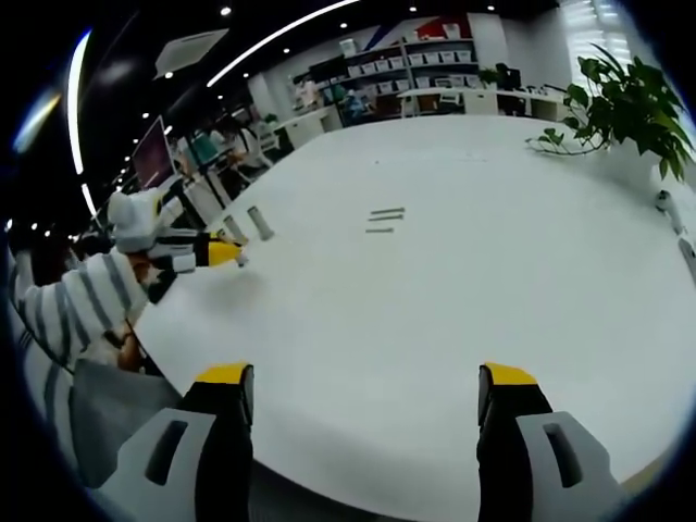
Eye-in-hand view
### At what distance from the camera does the spot at column 378, row 376 appear in mm?
179 mm

### Which is further into the scene, the spot at column 272, row 399 or the spot at column 434, row 85?
the spot at column 434, row 85

### Can you tell how far the spot at column 350, row 283 is from the camera in mm?
265 mm

### how far away is the spot at column 333, row 378 from the camera in this shot
In mm, please.
187 mm

### In this image, which is closer: the spot at column 511, row 102 or the spot at column 332, row 246?
the spot at column 332, row 246

### Give me the direct distance from the spot at column 272, row 399 to the spot at column 378, row 376. In mm, please.
106 mm

### The spot at column 350, row 283 from the spot at column 511, row 102, distance in mm?
3815 mm

### Kindly provide the distance between the spot at column 333, row 378 and the spot at column 332, row 246. In mm, please.
189 mm

